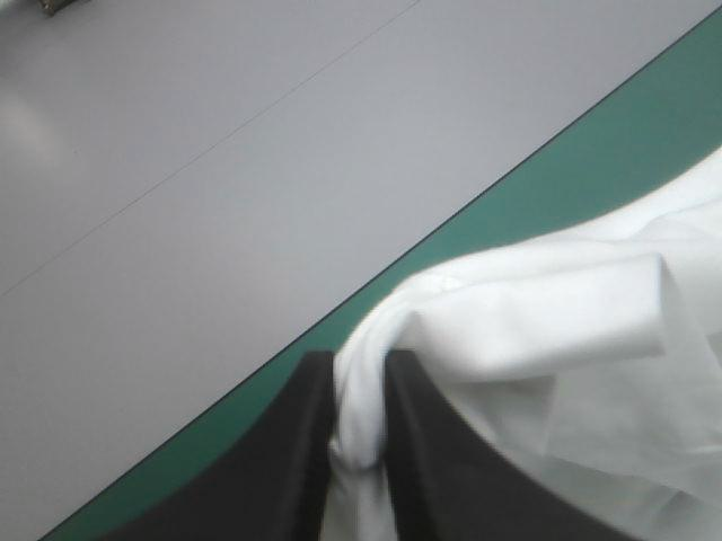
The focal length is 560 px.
Q1. Less than 20 inches from the camera: is that where the spot at (x=263, y=365) is?
A1. yes

Q2. Tell me the distance from the camera to the spot at (x=222, y=338).
A2. The spot at (x=222, y=338) appears at a camera distance of 13.8 inches.

Q3. Depth estimate for the spot at (x=297, y=122), please.
A3. The distance from the camera to the spot at (x=297, y=122) is 18.7 inches.

Q4. Does the camera see the spot at (x=258, y=435) at a greater distance than the spot at (x=538, y=77)?
A4. no

